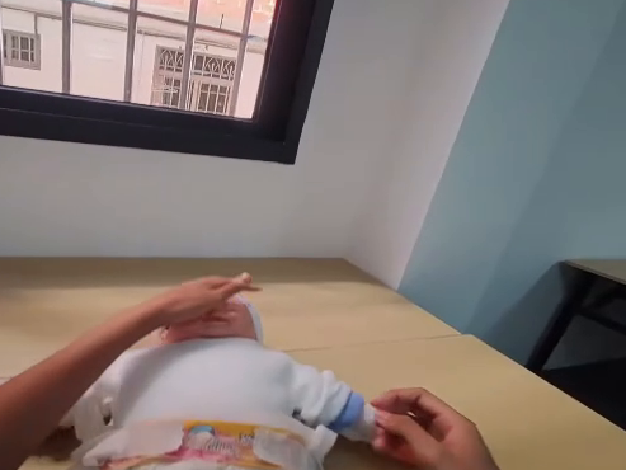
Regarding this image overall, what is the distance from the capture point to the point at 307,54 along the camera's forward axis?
30.70 inches

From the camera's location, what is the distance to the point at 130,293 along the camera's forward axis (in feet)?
2.289

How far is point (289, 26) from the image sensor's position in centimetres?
75.0

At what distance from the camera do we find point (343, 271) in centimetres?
93.2

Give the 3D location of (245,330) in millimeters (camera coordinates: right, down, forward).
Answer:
(-76, 139, 453)

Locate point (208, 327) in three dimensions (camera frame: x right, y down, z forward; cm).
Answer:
(-10.9, 12.7, 42.2)

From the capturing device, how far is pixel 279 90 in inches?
31.23

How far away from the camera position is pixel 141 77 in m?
5.039

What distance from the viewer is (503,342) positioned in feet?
4.603

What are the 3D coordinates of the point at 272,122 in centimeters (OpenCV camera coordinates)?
(-8.2, -29.5, 80.9)

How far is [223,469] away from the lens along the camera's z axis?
0.830ft

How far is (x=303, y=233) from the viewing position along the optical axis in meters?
0.926
